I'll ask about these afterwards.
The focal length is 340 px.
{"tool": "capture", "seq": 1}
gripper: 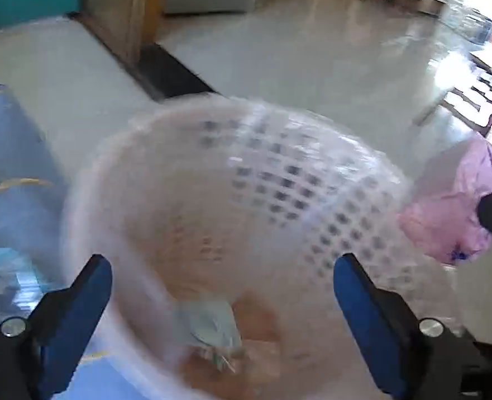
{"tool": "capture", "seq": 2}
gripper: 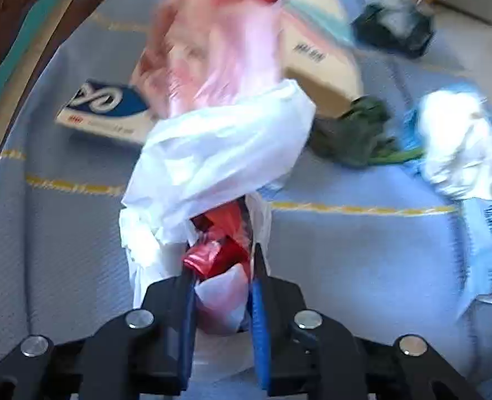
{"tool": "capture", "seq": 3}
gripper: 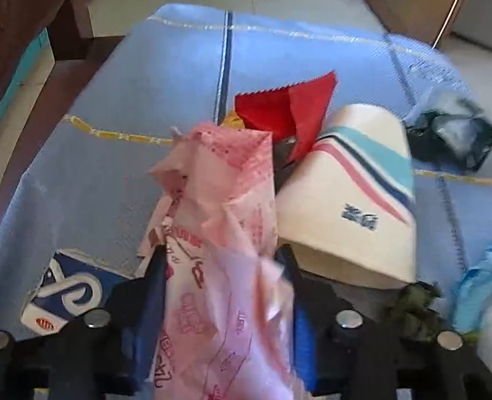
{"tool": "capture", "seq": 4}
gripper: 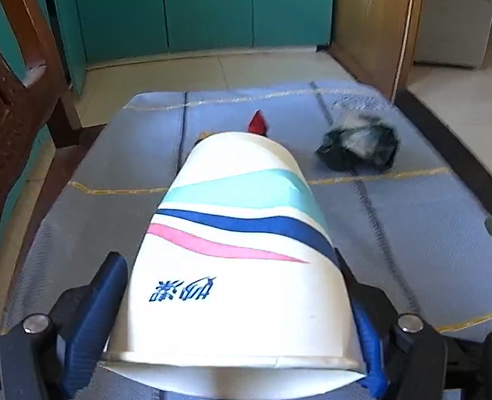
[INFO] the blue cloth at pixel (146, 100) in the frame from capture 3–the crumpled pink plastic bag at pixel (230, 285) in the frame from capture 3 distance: 17.0 cm
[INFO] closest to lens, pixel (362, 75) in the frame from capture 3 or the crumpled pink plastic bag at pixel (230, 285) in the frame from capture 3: The crumpled pink plastic bag at pixel (230, 285) in the frame from capture 3
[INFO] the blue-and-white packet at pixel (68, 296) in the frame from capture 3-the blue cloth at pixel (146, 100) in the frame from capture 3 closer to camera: The blue-and-white packet
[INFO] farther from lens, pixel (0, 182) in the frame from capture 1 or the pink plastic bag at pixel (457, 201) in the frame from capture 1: Pixel (0, 182) in the frame from capture 1
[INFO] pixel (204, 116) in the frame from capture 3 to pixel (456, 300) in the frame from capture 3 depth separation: 6.1 cm
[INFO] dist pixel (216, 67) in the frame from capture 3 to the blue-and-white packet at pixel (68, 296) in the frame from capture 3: 20.1 cm
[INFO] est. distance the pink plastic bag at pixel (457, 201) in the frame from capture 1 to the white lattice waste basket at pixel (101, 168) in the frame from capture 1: 21.9 cm
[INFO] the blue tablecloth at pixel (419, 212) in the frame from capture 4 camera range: 26.9 cm
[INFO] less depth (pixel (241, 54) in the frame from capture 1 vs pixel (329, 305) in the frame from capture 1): Pixel (329, 305) in the frame from capture 1
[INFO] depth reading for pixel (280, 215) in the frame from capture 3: 14.9 cm
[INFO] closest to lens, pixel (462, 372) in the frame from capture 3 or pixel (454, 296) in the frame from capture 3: Pixel (462, 372) in the frame from capture 3
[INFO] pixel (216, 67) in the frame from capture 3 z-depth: 25.7 cm
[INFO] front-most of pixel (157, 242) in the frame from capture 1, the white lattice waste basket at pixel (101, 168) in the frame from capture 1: The white lattice waste basket at pixel (101, 168) in the frame from capture 1
